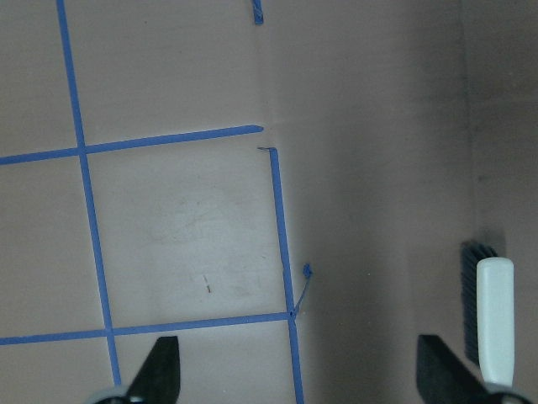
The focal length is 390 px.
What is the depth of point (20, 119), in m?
0.494
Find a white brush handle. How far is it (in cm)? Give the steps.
Location: (493, 271)
Opposite edges: (495, 257), (495, 383)
Size in pixels = 383 − 257 = 126 px
Real size ≈ 14.3 cm
Depth = focal length × real size ÷ size in pixels = 390 × 14.3 ÷ 126 = 44.3 cm
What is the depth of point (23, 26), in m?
0.484
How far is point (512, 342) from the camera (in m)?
0.433
